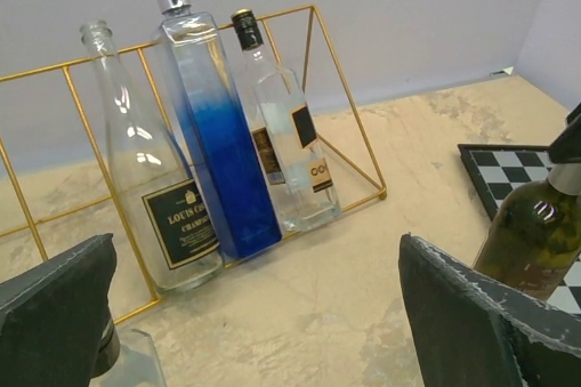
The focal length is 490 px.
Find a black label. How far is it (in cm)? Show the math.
Location: (176, 206)
Edges: (168, 189), (195, 259)
Apparent size = √((195 - 168)² + (259 - 189)²) = 75 px
Real size ≈ 7.7 cm
Depth = focal length × real size / apparent size = 490 × 7.7 / 75 = 50.3 cm
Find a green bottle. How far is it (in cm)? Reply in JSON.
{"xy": [539, 235], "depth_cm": 40.4}
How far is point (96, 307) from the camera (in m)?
0.131
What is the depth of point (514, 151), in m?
0.764
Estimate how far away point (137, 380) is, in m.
0.263
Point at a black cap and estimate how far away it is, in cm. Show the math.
Location: (243, 18)
Edges: (239, 11), (254, 48)
Apparent size = √((254 - 239)² + (48 - 11)²) = 40 px
Real size ≈ 4.8 cm
Depth = focal length × real size / apparent size = 490 × 4.8 / 40 = 58.8 cm
